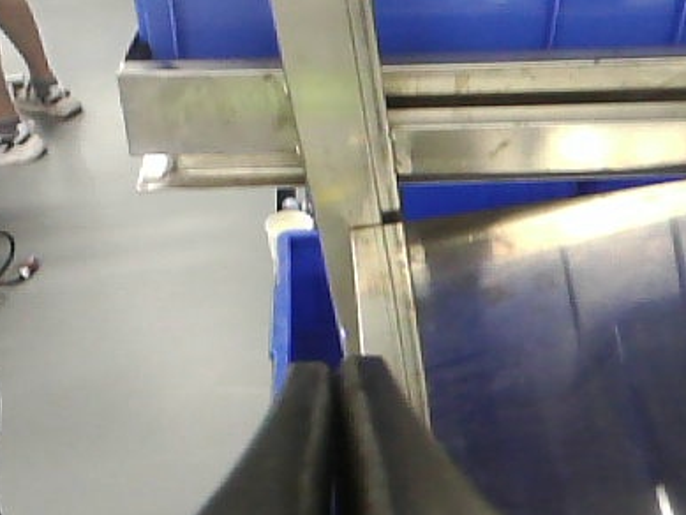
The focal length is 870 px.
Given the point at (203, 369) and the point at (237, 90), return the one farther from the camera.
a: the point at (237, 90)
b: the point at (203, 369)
b
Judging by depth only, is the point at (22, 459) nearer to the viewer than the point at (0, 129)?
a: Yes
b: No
a
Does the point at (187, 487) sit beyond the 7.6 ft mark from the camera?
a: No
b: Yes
a
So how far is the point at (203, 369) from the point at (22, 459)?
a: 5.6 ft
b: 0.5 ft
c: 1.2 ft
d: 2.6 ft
c
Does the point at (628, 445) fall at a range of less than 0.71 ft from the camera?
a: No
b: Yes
a
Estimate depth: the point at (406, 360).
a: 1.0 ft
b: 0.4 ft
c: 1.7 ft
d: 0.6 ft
c
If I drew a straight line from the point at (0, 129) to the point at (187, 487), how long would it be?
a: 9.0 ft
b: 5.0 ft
b
